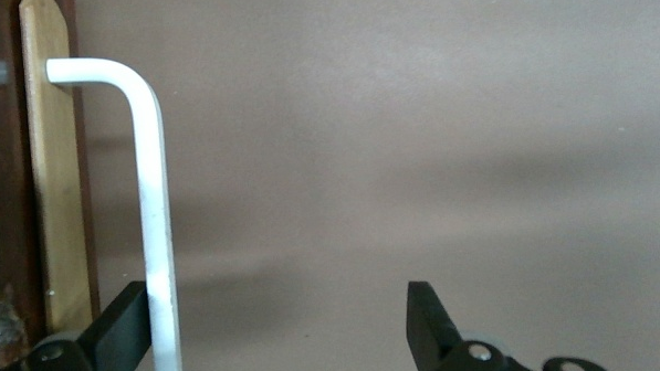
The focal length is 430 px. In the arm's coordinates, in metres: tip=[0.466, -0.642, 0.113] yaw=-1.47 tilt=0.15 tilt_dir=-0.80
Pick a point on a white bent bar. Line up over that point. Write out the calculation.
White bent bar: at (79, 69)
Where the gripper would land: (273, 243)
Error right in the image ≈ -0.065 m
Error up in the image ≈ 0.090 m
Image right, in the arm's axes = (cos(yaw), sin(yaw)) = (cos(-1.47), sin(-1.47)) = (0.101, -0.995)
Image up, in the arm's axes = (-sin(yaw), cos(yaw)) = (0.995, 0.101)
Move = error right × image right + error up × image up = -0.065 × (0.101, -0.995) + 0.090 × (0.995, 0.101) = (0.083, 0.074) m
Goal = tip + move = (0.466, -0.642) + (0.083, 0.074) = (0.549, -0.568) m
Distance to move = √(0.083² + 0.074²) = 0.111 m
Lined up to begin with (within 0.02 m)? 0.111 ≥ 0.02, so no
